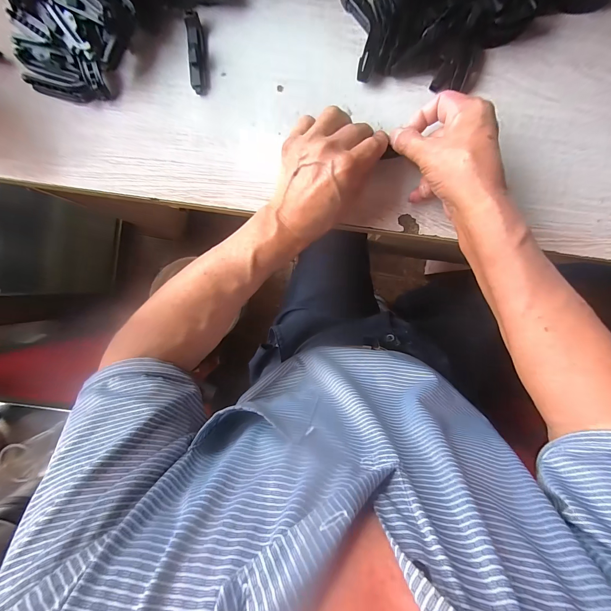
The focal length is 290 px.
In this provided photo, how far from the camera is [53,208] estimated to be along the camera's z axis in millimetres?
1071

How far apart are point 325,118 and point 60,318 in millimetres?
1292

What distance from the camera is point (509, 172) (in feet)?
1.073

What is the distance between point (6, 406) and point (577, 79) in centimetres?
83.9

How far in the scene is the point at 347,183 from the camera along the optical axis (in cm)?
27.5

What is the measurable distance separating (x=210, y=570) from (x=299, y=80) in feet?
1.429

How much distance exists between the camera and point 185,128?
0.339 metres

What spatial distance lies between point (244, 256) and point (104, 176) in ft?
0.651

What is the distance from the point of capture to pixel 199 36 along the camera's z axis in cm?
32.5

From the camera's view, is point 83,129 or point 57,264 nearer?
point 83,129

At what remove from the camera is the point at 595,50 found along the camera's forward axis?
0.319m

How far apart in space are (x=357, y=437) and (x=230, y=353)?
87.5cm

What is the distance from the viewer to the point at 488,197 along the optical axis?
0.802 feet

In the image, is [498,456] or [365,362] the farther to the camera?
[365,362]

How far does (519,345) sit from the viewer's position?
0.260 metres

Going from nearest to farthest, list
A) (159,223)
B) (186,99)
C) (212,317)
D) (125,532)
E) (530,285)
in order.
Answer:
(125,532) → (530,285) → (212,317) → (186,99) → (159,223)

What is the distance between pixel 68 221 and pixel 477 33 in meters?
1.352

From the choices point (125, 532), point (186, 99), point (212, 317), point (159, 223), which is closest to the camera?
point (125, 532)

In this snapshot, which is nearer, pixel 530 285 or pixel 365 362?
pixel 530 285

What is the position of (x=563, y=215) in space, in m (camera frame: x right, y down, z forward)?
(0.287, -0.100, 0.326)

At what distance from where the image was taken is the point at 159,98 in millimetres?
340

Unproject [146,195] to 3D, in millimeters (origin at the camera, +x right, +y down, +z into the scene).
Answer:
(-183, -126, 339)

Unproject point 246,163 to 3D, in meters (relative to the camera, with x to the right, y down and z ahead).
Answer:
(-0.068, -0.162, 0.338)
